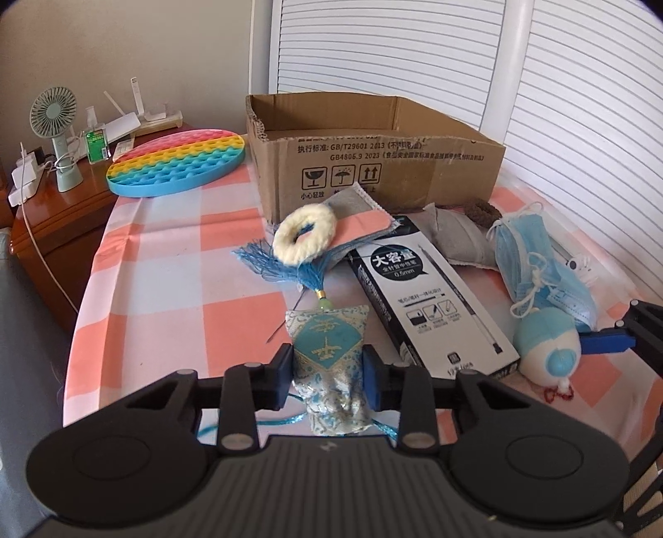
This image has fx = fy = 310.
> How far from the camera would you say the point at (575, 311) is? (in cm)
15.8 cm from the camera.
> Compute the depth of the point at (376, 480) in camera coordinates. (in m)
The depth is 0.048 m.
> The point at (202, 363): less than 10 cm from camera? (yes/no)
No.
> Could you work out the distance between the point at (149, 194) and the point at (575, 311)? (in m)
approx 0.404 m
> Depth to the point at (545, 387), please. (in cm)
The camera is 15.9 cm from the point at (545, 387).
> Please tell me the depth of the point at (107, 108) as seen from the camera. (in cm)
Somewhere near 59.2 cm.
